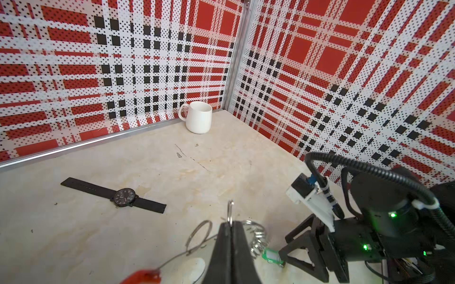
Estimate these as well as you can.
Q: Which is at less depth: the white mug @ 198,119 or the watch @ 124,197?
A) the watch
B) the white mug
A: A
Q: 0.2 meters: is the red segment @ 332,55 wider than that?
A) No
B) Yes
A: A
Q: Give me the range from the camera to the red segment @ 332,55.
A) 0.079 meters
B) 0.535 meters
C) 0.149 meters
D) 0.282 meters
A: B
